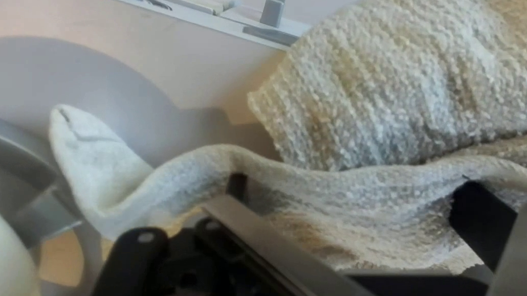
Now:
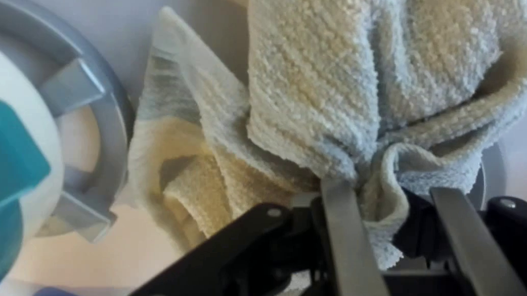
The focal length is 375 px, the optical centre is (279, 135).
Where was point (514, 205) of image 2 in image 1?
moved
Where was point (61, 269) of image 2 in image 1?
out of view
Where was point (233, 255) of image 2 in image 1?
on the gripper
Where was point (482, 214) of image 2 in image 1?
on the gripper
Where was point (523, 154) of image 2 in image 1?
out of view
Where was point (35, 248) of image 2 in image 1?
out of view
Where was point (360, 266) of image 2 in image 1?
on the gripper
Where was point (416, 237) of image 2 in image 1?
on the gripper
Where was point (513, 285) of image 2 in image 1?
on the gripper
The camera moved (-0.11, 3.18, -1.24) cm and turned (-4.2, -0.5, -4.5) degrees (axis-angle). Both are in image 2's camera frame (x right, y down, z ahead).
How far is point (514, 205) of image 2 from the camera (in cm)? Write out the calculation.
Match in image 1: it moved, so can't triangulate
Estimated depth: about 12.0 cm
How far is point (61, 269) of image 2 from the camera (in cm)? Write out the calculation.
Match in image 1: out of view, so can't triangulate
Estimated depth: about 24.0 cm
